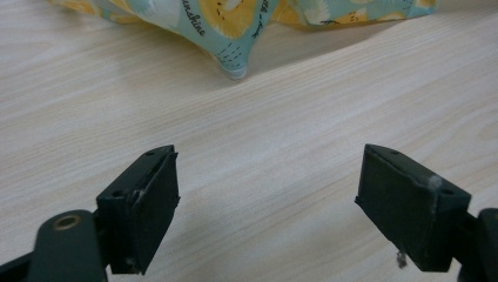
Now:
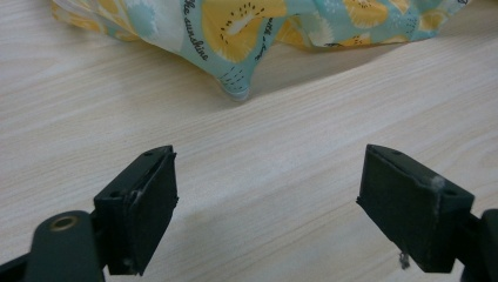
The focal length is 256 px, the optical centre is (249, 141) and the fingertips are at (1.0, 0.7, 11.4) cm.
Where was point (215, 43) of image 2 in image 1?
[212, 17]
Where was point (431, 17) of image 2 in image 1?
out of view
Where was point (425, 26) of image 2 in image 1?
[422, 2]
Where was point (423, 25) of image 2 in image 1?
[420, 1]
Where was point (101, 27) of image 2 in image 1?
[96, 9]
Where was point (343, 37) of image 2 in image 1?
[339, 13]
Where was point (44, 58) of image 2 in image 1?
[38, 42]
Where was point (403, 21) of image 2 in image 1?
out of view
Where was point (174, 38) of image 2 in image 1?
[170, 13]
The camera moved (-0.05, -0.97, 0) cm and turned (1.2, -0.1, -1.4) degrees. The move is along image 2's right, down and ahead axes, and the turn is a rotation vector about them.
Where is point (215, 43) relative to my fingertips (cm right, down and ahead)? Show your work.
Same point in image 1: (212, 17)
Lens distortion: small
Without the rotation = (212, 17) rotated by (-1.2, 0.1, 1.4) degrees = (216, 23)
Shift in y = 23 - 43 = -20 px
Pixels from centre = 23 - 141 = -118 px
Depth = (focal length · move down - pixels from centre · move ahead) / shift = (256 · (-0.97) - (-118) · 0) / (-20) = (-248.32 - 0) / (-20) = -248.32 / (-20) = 12.4 cm
Right of the camera = (x - centre x) · depth / focal length = (215 - 249) · 12.4 / 256 = -1.6 cm
Down from the camera = (y - centre y) · depth / focal length = (43 - 141) · 12.4 / 256 = -4.7 cm
From the fingertips = (right, down, depth) - fingertips = (-1.6, -4.7, 12.4) - (1.0, 0.7, 11.4) = (-2.6, -5.4, 1.0) cm
Between the fingers? no
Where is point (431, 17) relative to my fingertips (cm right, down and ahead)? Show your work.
Same point in image 1: out of view, so can't triangulate
Estimated depth ≈ 19.2 cm
Right of the camera ≈ 13.9 cm
Down from the camera ≈ -9.4 cm
From the fingertips = (right, down, depth) - fingertips = (13.9, -9.4, 19.2) - (1.0, 0.7, 11.4) = (12.9, -10.1, 7.8) cm
Between the fingers? no
